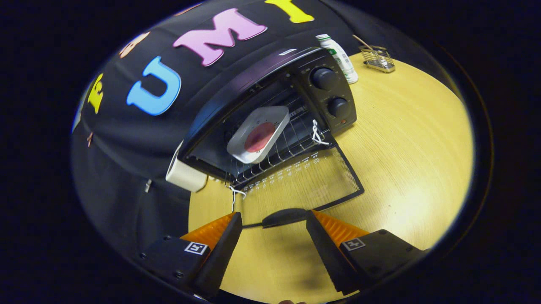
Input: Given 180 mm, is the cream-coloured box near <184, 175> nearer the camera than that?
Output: no
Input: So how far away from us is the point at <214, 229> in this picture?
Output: 100 mm
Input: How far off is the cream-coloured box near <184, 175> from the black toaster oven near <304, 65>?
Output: 521 mm
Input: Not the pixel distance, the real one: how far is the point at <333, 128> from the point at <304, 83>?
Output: 119 mm
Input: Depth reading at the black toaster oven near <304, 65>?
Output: 131 mm
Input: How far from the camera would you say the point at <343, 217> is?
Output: 185 mm
